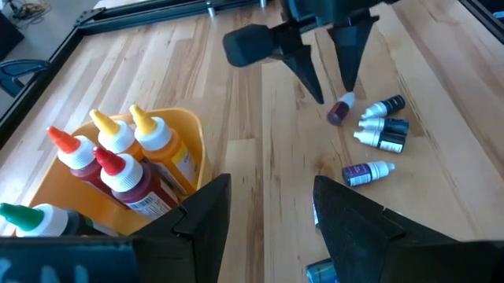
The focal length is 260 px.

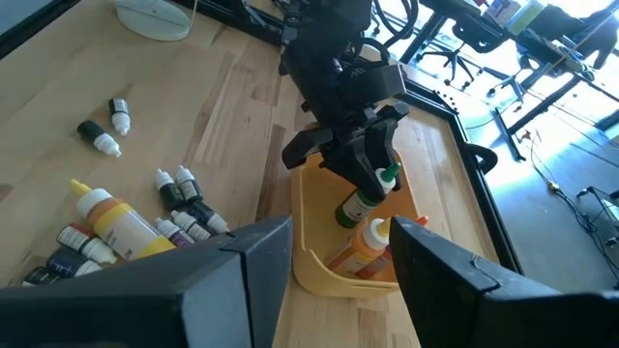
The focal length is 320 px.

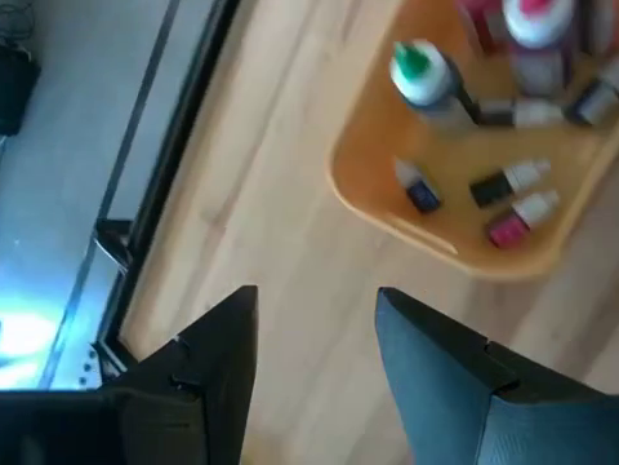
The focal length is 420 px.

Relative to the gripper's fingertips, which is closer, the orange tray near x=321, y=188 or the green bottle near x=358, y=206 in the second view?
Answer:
green bottle
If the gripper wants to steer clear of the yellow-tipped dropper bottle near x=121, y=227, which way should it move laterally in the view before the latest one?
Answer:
right
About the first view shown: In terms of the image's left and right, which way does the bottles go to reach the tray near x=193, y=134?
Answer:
left
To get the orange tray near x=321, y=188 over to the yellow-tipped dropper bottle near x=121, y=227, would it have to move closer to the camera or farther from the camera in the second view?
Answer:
closer
